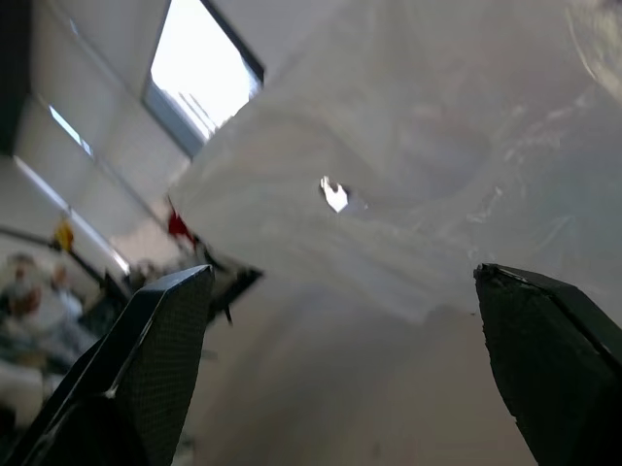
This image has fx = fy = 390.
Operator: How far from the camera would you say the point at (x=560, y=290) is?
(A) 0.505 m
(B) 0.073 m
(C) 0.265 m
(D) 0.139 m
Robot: B
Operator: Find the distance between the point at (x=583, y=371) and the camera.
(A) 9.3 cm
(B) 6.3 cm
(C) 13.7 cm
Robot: B
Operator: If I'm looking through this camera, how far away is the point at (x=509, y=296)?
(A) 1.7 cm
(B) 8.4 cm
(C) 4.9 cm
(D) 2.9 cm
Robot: B
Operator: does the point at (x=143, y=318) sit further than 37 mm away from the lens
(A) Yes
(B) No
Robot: A
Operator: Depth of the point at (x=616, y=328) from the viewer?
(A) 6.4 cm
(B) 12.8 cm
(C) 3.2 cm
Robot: A
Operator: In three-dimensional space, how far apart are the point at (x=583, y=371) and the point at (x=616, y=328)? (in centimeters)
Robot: 0.9 cm
